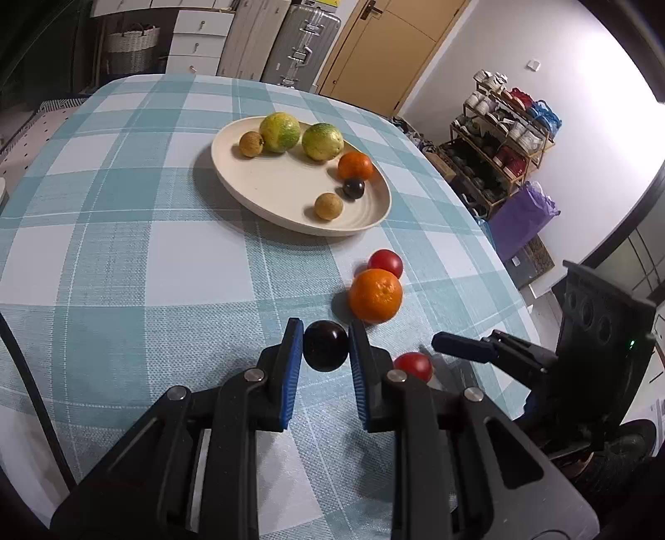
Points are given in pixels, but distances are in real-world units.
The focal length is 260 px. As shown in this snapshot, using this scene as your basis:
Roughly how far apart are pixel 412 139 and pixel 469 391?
215.1 centimetres

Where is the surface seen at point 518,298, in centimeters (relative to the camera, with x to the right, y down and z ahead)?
(32.8, 6.6, 34.1)

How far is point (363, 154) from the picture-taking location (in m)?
0.28

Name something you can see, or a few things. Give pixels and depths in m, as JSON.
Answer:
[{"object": "dark plum", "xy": [325, 351], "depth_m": 0.115}, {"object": "cream plate", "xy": [291, 187], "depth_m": 0.249}, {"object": "shoe rack", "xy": [499, 146], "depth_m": 1.284}, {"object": "red tomato", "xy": [385, 262], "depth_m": 0.206}, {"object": "purple bag", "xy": [522, 216], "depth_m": 1.140}]

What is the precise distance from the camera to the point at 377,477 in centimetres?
12.0

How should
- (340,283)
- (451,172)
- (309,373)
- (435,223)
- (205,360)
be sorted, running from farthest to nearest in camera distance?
(451,172), (435,223), (340,283), (309,373), (205,360)

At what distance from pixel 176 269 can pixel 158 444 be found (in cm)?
13.1

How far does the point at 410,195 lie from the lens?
0.36 metres

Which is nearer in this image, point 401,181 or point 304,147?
point 304,147

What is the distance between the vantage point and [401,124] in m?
2.08

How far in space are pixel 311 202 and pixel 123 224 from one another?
6.90 inches

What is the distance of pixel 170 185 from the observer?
0.19 meters

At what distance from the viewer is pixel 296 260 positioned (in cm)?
20.2

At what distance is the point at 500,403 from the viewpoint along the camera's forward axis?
0.20 metres

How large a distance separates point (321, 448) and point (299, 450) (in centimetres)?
1.4

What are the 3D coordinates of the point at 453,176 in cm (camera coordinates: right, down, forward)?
(85.9, -56.5, 150.8)

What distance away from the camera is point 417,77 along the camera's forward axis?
1.90 metres

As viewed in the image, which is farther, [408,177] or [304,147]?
[408,177]
